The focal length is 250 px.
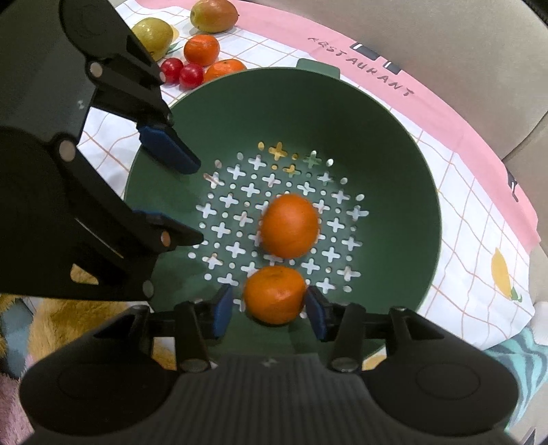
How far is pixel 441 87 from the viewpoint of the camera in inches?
11.52

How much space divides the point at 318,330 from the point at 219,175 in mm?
159

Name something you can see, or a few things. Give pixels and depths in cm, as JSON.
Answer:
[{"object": "green colander", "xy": [393, 144], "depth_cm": 16.9}]

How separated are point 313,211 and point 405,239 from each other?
72 mm

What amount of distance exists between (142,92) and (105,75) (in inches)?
1.04

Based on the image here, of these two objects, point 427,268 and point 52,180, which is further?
point 427,268

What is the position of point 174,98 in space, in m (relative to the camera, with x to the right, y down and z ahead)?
(-0.106, -0.147, 0.243)

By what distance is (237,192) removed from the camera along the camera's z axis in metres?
0.22

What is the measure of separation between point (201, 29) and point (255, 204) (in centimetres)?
28.4

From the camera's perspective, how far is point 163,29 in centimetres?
22.3

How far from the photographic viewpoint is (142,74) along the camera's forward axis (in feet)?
0.34

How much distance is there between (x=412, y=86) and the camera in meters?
0.29

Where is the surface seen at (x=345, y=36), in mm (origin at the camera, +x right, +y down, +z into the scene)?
(122, -320, 319)

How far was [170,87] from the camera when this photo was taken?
0.25m

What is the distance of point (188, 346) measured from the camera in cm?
6.6

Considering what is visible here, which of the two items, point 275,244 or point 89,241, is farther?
point 275,244

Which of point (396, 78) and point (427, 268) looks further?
point (396, 78)

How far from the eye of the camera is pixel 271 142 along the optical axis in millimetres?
221
